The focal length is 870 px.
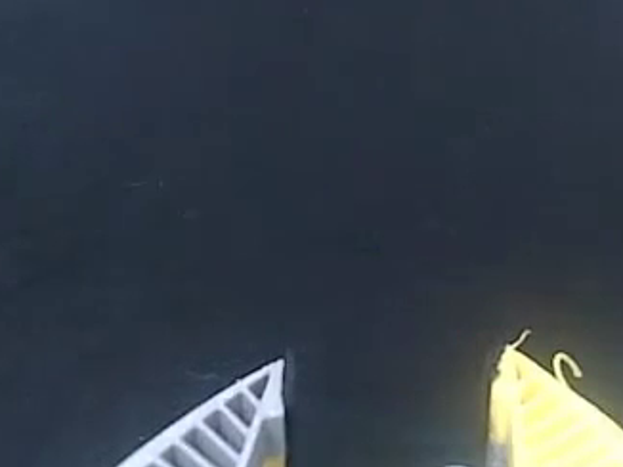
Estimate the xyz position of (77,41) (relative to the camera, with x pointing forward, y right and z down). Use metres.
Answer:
(0.357, -0.092, -0.076)

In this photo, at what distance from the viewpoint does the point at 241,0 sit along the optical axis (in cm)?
39.6

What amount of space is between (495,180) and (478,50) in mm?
89

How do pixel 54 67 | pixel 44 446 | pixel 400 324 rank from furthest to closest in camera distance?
pixel 54 67, pixel 400 324, pixel 44 446

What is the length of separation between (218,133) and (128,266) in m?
0.074

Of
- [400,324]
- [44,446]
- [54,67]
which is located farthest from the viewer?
[54,67]

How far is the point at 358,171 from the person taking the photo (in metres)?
0.327

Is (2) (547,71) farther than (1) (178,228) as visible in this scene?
Yes

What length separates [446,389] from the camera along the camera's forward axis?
25.8 centimetres

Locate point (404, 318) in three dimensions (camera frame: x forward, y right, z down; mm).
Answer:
(278, 30, 27)

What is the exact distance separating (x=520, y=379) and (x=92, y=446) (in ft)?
0.444

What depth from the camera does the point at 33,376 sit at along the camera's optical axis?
23.9 centimetres

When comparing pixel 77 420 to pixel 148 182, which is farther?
pixel 148 182

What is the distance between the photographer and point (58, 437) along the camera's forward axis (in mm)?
226

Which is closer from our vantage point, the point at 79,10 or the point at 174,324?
the point at 174,324

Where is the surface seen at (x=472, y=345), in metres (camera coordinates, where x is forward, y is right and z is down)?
(0.273, 0.051, 0.036)

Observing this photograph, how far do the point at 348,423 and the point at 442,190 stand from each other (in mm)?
116

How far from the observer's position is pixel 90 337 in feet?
0.830

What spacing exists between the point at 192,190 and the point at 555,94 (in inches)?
6.87

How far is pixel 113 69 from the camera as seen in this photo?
1.138ft

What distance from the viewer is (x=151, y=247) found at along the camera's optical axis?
286mm

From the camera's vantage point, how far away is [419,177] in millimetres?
330
